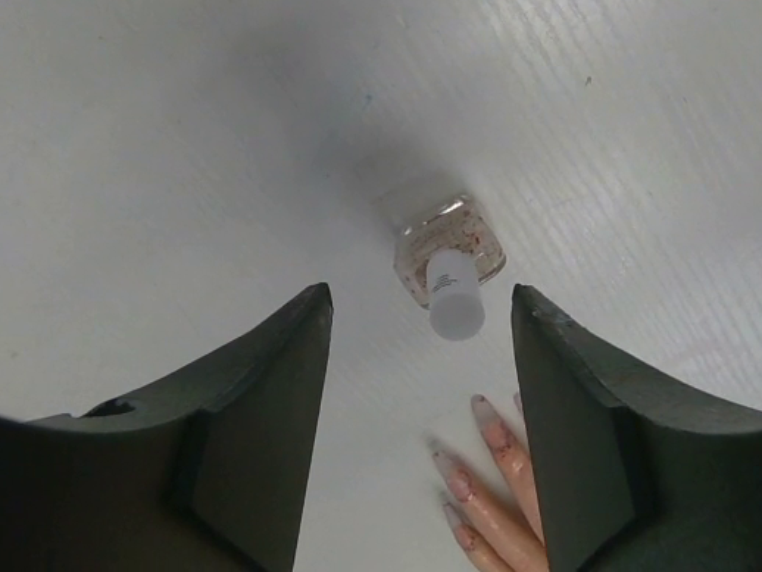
What's the distance to the white cap from the camera position?

It's roughly 16.5 centimeters from the lens.

How wide should I open the fingers to get around the white cap?

I'd say 1.4 centimeters.

